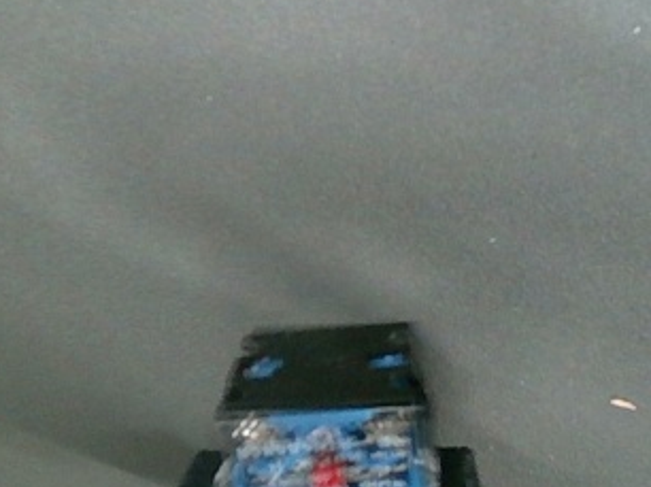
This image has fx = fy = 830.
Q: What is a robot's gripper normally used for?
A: Grasping and holding objects
Q: Can you tell how far the point at pixel column 328, row 471 is from the camera?
A: approx. 13.6 centimeters
Q: Depth reading at the point at column 603, row 194?
A: approx. 14.1 centimeters
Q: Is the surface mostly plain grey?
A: Yes, mostly plain grey
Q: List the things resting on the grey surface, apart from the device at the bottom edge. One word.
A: Specks
